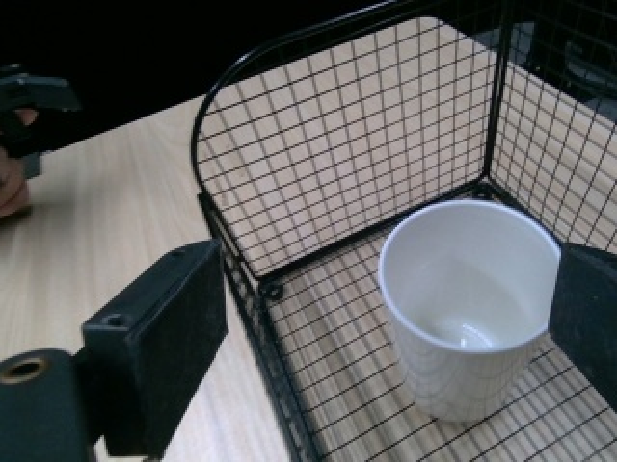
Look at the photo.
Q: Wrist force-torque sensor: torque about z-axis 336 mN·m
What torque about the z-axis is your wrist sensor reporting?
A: My wrist sensor reports a torque of 336 mN·m about the z-axis.
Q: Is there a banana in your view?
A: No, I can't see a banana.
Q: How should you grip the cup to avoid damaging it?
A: Gently, without squeezing its sides.
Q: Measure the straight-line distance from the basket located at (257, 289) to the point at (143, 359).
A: Around 0.243 m
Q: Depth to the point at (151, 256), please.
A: Around 0.358 m
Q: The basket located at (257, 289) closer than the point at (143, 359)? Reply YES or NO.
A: NO
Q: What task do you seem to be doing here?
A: I seem to be placing a cup into a wire basket or picking it up from there.
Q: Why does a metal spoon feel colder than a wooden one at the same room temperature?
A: Metal conducts heat away from the hand faster than wood does.
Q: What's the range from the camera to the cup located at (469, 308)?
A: Around 0.237 m
